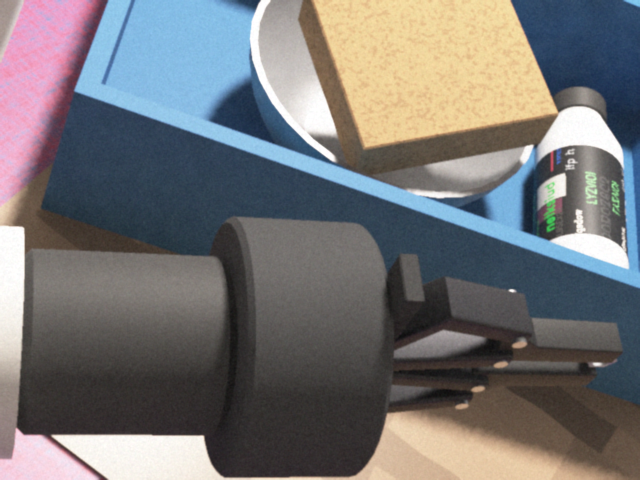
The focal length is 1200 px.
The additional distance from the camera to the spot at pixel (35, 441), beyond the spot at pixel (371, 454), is 9.5 centimetres.
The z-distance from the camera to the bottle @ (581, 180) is 57.7 centimetres.
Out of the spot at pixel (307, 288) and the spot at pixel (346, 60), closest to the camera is the spot at pixel (307, 288).
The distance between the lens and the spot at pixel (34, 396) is 33.4 centimetres.
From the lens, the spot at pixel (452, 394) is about 41.3 centimetres away.
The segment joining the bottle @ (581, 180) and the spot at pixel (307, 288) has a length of 26.9 centimetres.
